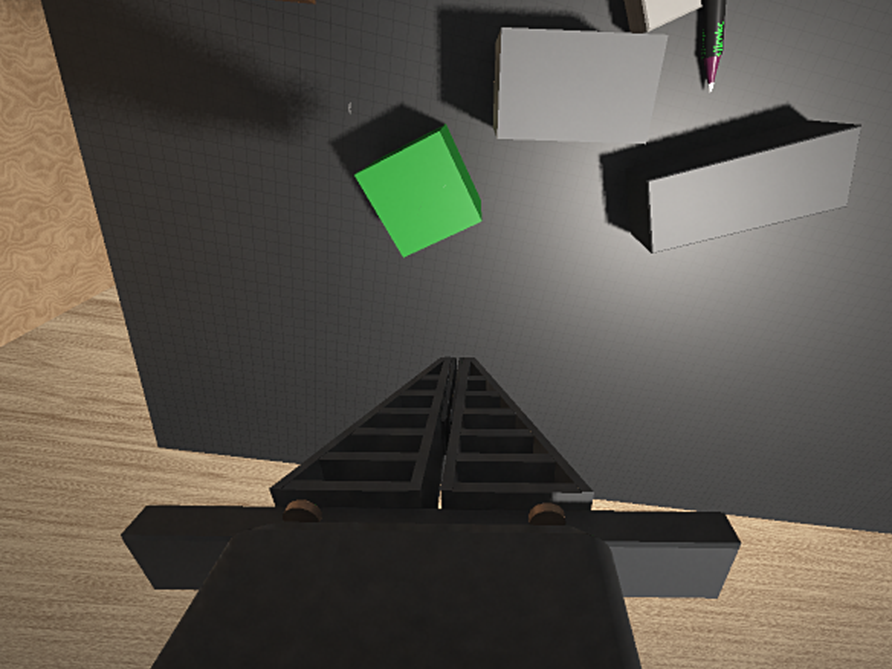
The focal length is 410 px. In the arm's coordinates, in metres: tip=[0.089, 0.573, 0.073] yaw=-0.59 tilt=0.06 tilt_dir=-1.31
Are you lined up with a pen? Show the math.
Pen: at (714, 14)
Spot straight below the gripper: (468, 218)
Error right in the picture ≈ 0.137 m
Error up in the picture ≈ 0.098 m
Picture right, in the arm's axes = (cos(yaw), sin(yaw)) = (cos(-0.59), sin(-0.59)) = (0.831, -0.556)
Picture up, in the arm's axes = (-sin(yaw), cos(yaw)) = (0.556, 0.831)
Move = error right × picture right + error up × picture up = 0.137 × (0.831, -0.556) + 0.098 × (0.556, 0.831) = (0.168, 0.005) m
Goal = tip + move = (0.089, 0.573) + (0.168, 0.005) = (0.257, 0.578) m
Distance to move = √(0.168² + 0.005²) = 0.168 m
Lined up (within 0.02 m)? 0.168 ≥ 0.02, so no
